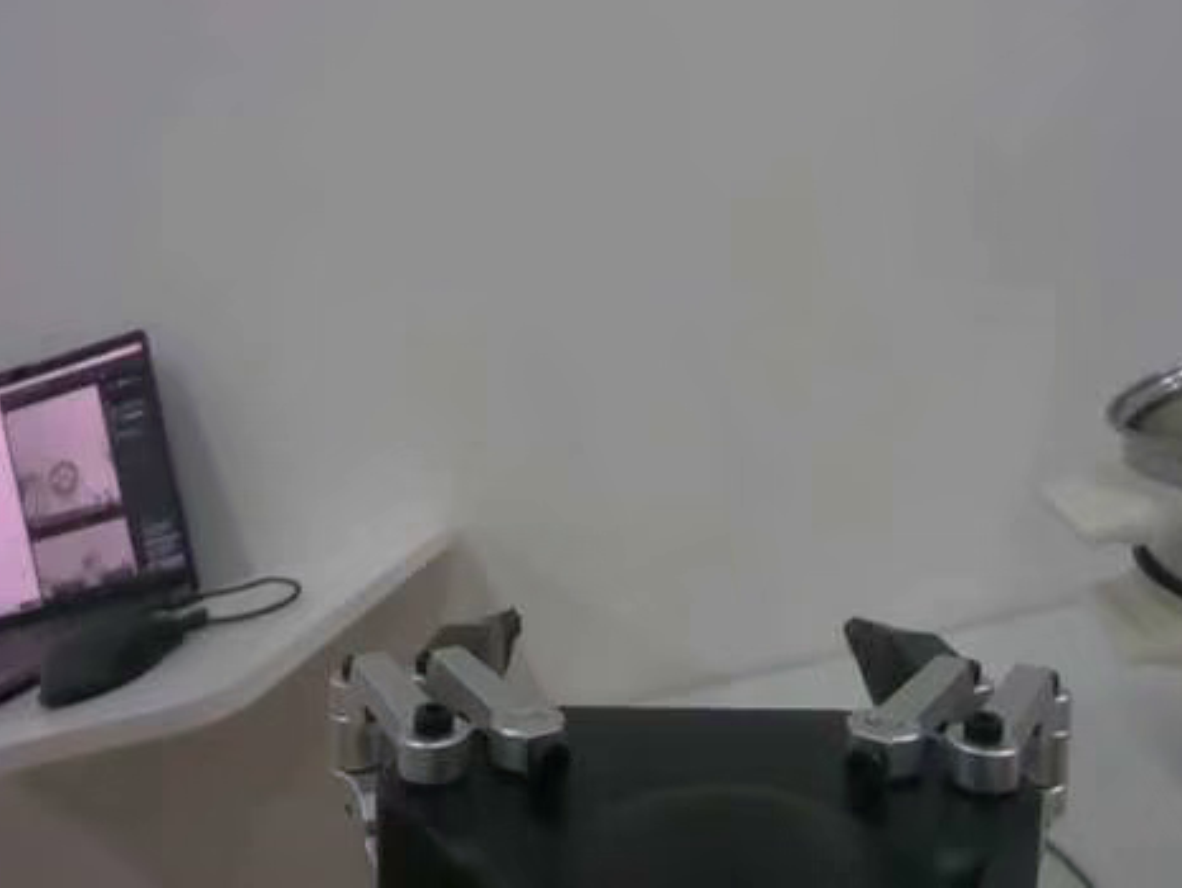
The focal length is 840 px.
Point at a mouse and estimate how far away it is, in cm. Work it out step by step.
Location: (110, 653)
Opposite edges: (40, 681), (203, 616)
Span in pixels = √((203 - 40)² + (681 - 616)²) = 175 px
Physical span ≈ 11.4 cm
Depth = focal length · physical span / span in pixels = 840 · 11.4 / 175 = 54.7 cm
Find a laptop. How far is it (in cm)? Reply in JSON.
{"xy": [26, 526], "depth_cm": 79.8}
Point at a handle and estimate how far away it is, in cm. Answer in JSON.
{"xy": [1119, 506], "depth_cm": 37.4}
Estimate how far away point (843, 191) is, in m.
0.69
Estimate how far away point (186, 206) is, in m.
0.78
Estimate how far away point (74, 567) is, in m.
0.79
